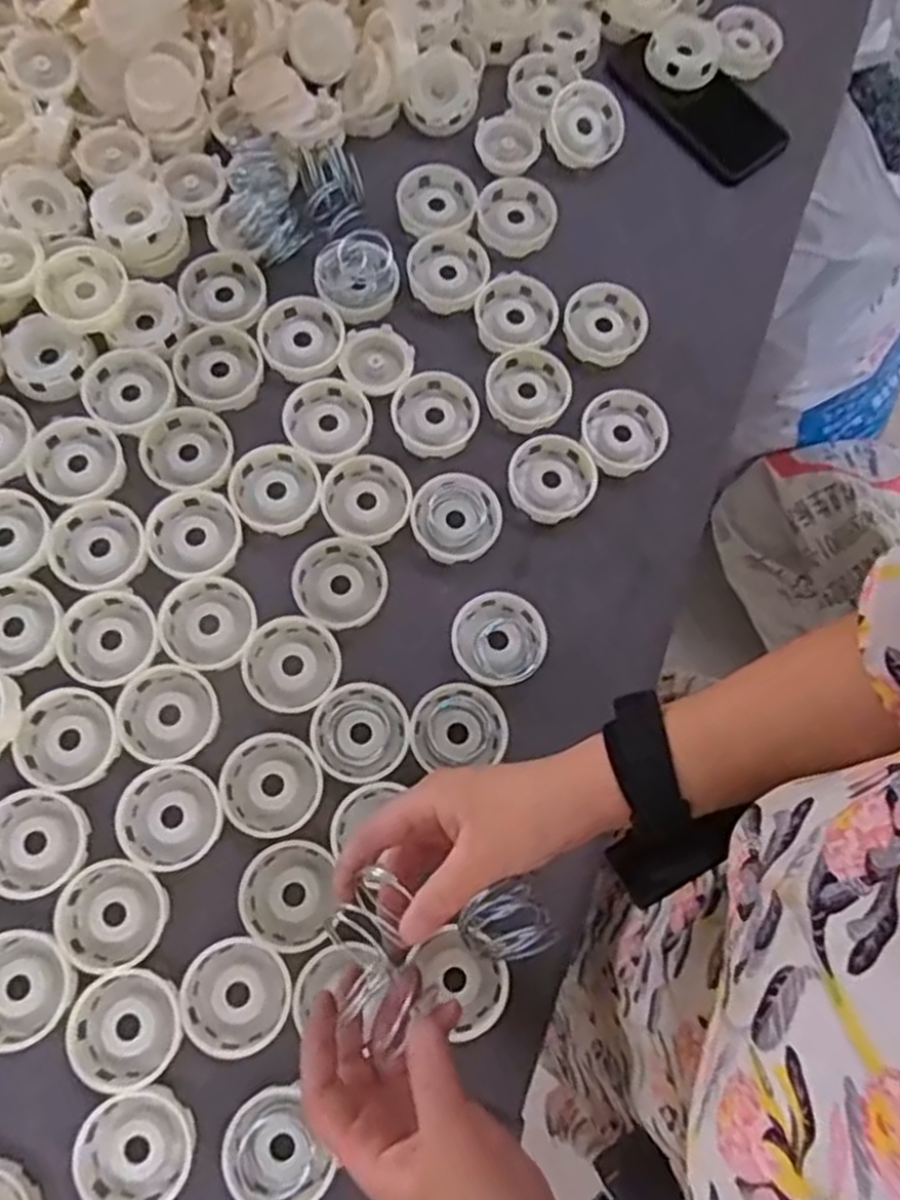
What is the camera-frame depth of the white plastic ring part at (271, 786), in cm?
52.0
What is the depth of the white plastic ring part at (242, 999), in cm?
48.3
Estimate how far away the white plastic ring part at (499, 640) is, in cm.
54.3
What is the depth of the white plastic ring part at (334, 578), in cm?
55.3
